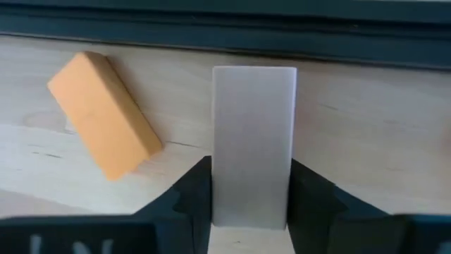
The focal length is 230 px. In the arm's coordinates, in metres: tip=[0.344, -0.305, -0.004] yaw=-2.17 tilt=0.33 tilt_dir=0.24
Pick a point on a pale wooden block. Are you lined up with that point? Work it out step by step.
Pale wooden block: pixel (254, 90)
Spot straight below the gripper: (248, 166)
Offset right in the image ≈ 0.007 m
Offset up in the image ≈ 0.035 m
Image right, in the arm's axes = (cos(yaw), sin(yaw)) = (cos(-2.17), sin(-2.17)) = (-0.564, -0.826)
Image up, in the arm's axes = (-sin(yaw), cos(yaw)) = (0.826, -0.564)
Move = offset right · image right + offset up · image up = 0.007 · (-0.564, -0.826) + 0.035 · (0.826, -0.564) = (0.025, -0.026) m
New position = tip + move = (0.344, -0.305) + (0.025, -0.026) = (0.369, -0.331) m
Length of the move = √(0.025² + (-0.026)²) = 0.036 m
Lined up (within 0.02 m)? 0.036 ≥ 0.02, so no
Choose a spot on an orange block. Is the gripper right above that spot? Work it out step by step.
Orange block: pixel (87, 87)
Spot straight below the gripper: (248, 166)
Offset right in the image ≈ -0.074 m
Offset up in the image ≈ 0.037 m
Image right, in the arm's axes = (cos(yaw), sin(yaw)) = (cos(-2.17), sin(-2.17)) = (-0.564, -0.826)
Image up, in the arm's axes = (-sin(yaw), cos(yaw)) = (0.826, -0.564)
Move = offset right · image right + offset up · image up = -0.074 · (-0.564, -0.826) + 0.037 · (0.826, -0.564) = (0.072, 0.040) m
New position = tip + move = (0.344, -0.305) + (0.072, 0.040) = (0.416, -0.265) m
Length of the move = √(0.072² + 0.040²) = 0.082 m
Lined up (within 0.02 m)? 0.082 ≥ 0.02, so no
